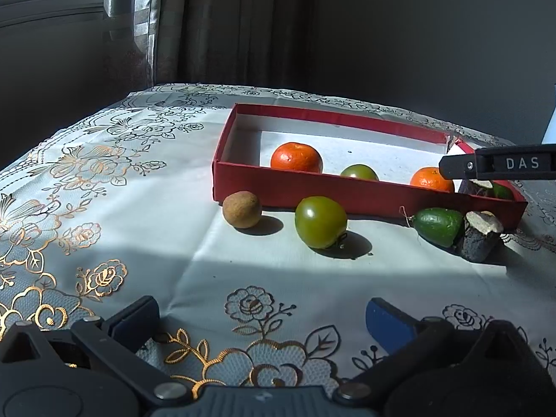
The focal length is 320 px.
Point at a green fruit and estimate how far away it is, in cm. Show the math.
Location: (319, 217)
Edges: (295, 222), (347, 222)
Apparent span = 347 - 295 = 52 px
Physical span ≈ 3.3 cm
Depth = focal length · physical span / apparent span = 320 · 3.3 / 52 = 20.3 cm
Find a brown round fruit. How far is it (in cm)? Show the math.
Location: (242, 209)
Edges: (222, 209), (261, 209)
Apparent span = 261 - 222 = 39 px
Physical span ≈ 2.6 cm
Depth = focal length · physical span / apparent span = 320 · 2.6 / 39 = 21.3 cm
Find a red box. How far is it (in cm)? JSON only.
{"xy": [401, 148], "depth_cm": 38.5}
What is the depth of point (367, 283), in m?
0.181
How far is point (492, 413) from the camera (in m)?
0.042
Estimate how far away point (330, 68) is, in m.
1.233
